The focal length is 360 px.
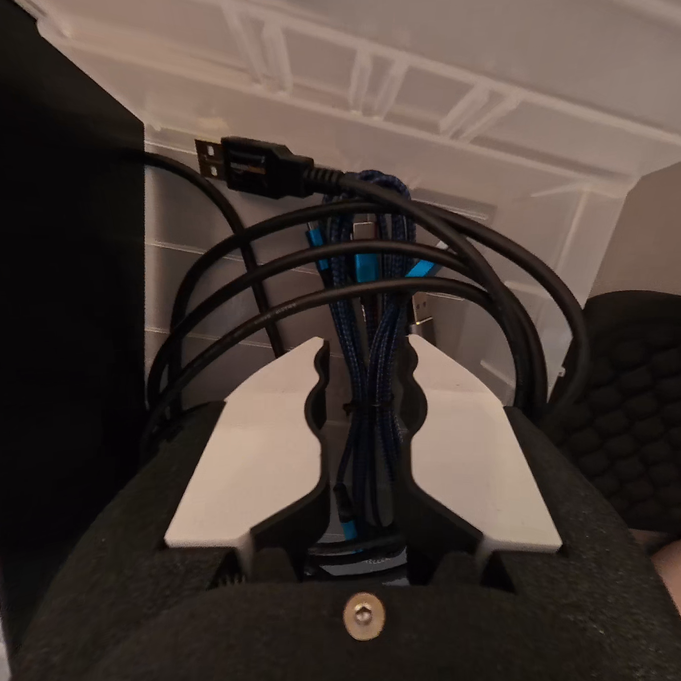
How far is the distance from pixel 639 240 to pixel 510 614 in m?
0.177

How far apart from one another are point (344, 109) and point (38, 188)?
73 mm

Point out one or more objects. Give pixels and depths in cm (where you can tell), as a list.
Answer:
- black divider (43,261): 9.2 cm
- black USB plug (256,168): 12.4 cm
- clear plastic bin (404,76)

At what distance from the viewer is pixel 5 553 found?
0.289 feet

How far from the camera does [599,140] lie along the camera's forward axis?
0.084 m

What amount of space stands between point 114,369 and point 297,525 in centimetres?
9.7

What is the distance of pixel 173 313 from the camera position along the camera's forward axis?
15.1cm

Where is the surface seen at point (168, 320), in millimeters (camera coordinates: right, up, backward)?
(-69, 7, -156)

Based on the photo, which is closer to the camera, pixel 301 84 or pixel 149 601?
pixel 149 601

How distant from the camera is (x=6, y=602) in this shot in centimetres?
9.1

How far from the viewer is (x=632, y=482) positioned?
170 mm

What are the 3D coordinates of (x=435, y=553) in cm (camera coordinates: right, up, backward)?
(2.0, -4.3, -6.8)

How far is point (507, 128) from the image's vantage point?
0.087 meters

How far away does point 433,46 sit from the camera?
0.066 m

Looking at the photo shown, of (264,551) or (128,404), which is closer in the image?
(264,551)

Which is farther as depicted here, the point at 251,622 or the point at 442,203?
the point at 442,203

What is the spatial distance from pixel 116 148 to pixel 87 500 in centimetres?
11.1

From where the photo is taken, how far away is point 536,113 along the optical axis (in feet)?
0.258
